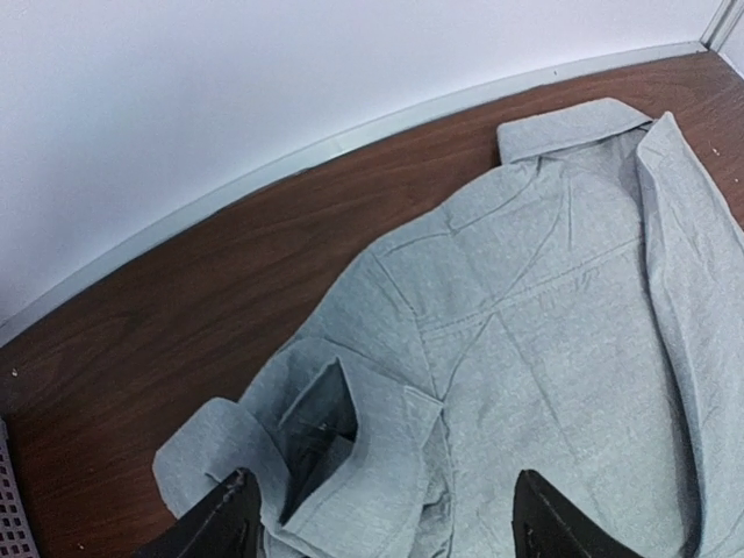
Operator: Give me the side offset to the cloth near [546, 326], measured from the fingertips.
1) 3.9 inches left 2) 3.9 inches right
Robot: 2
Operator: fingertips to the cloth, forward component along the gripper's pointing direction only?
1) 2.9 inches 2) 9.6 inches 3) 5.2 inches 4) 1.6 inches
Robot: 3
